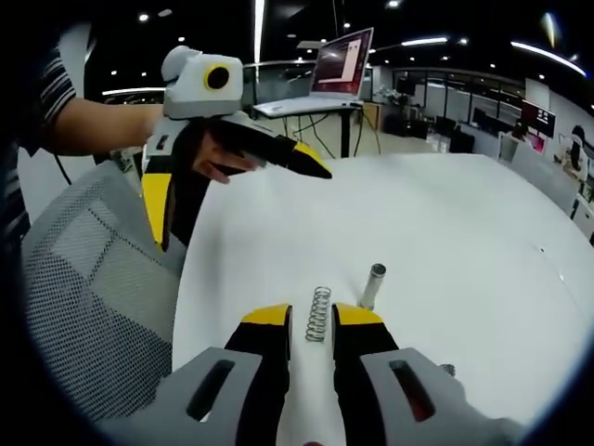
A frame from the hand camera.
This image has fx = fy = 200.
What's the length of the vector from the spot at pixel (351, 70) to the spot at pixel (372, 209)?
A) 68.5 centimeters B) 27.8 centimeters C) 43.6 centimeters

C) 43.6 centimeters

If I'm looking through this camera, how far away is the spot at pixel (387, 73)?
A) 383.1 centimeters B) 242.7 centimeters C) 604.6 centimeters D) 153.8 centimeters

A) 383.1 centimeters

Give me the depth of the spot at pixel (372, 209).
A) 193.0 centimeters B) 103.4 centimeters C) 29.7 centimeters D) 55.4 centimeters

C) 29.7 centimeters

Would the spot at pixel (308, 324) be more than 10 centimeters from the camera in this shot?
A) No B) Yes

B) Yes

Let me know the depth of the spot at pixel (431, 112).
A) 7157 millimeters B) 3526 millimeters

B) 3526 millimeters

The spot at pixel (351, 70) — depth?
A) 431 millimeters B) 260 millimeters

A) 431 millimeters

